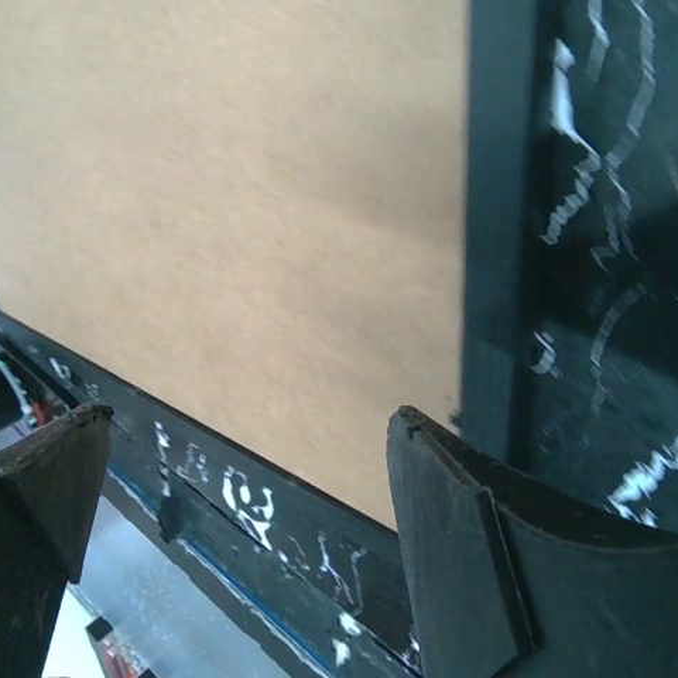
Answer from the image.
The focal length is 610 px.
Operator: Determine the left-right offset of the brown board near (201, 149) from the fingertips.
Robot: From here, 1.8 cm left.
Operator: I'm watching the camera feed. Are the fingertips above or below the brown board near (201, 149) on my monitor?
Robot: The fingertips appear below the brown board near (201, 149) in the 2D image.
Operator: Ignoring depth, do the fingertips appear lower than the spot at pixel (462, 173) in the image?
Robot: Yes.
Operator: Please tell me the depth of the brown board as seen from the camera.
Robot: About 23.1 cm.
